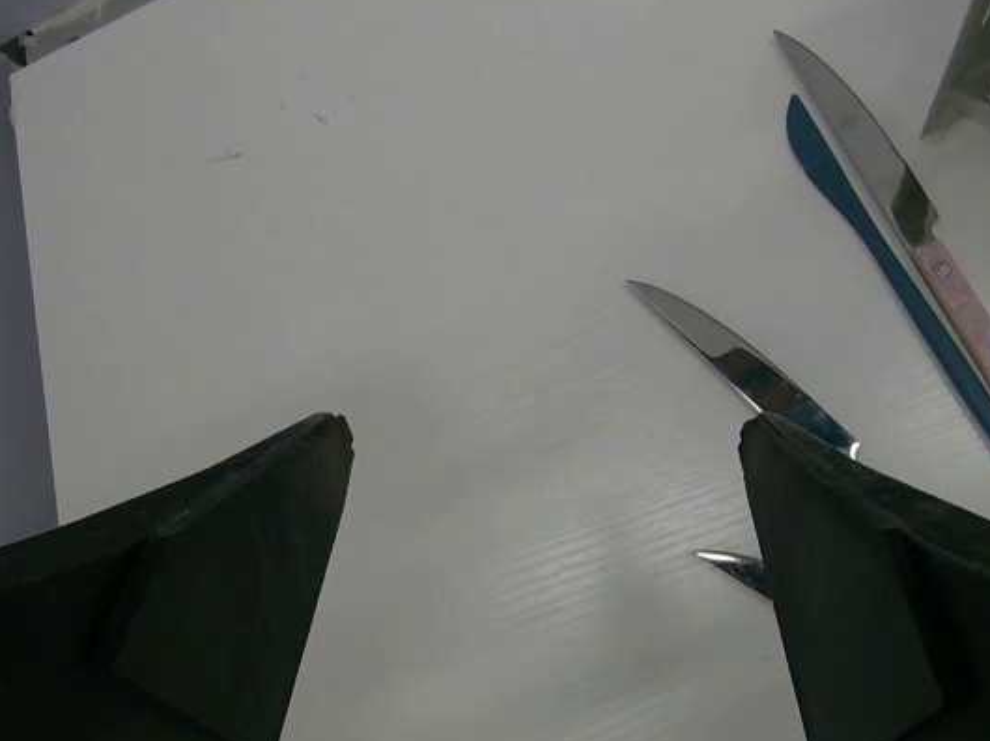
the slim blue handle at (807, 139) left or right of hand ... right
